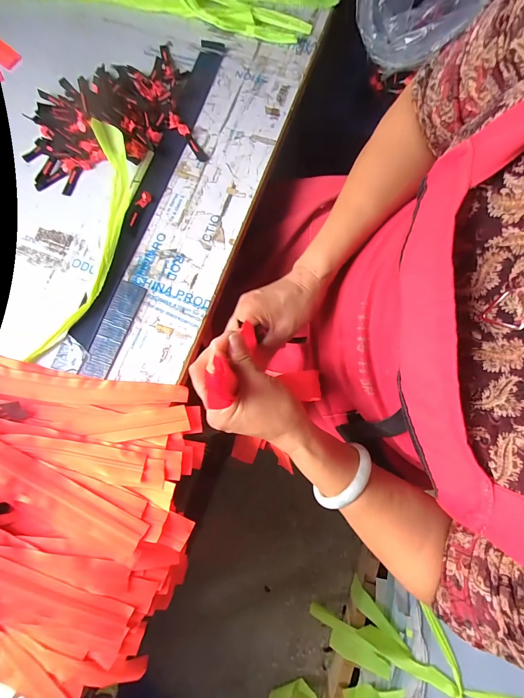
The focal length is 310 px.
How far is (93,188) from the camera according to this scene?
0.450m

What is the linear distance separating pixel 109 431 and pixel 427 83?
482 mm

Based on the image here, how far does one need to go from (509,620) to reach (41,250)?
0.616 m

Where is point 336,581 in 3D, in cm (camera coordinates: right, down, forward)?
(24.9, 77.3, 102.3)

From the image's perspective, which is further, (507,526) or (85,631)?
(85,631)

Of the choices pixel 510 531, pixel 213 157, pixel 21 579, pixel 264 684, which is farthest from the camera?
pixel 264 684

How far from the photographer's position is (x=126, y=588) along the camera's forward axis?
0.332 meters

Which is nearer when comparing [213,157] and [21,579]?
[21,579]

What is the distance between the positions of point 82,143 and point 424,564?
0.657m

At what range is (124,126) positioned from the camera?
0.446 meters

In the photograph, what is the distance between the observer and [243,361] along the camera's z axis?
0.282 meters

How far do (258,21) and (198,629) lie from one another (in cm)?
149.2

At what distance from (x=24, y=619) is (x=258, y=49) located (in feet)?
2.600

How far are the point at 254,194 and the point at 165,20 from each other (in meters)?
0.333

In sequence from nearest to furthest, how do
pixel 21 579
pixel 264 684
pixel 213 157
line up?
1. pixel 21 579
2. pixel 213 157
3. pixel 264 684

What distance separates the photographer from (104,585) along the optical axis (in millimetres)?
325

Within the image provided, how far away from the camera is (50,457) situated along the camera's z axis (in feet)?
1.144

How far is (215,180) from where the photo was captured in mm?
441

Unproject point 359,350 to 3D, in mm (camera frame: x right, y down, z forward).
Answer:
(101, 2, 315)

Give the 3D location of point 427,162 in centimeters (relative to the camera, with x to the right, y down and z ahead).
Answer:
(17.0, -19.2, 31.6)

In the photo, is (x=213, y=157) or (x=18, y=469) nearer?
(x=18, y=469)

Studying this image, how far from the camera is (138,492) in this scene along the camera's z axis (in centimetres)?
35.4

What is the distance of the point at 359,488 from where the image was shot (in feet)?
0.931
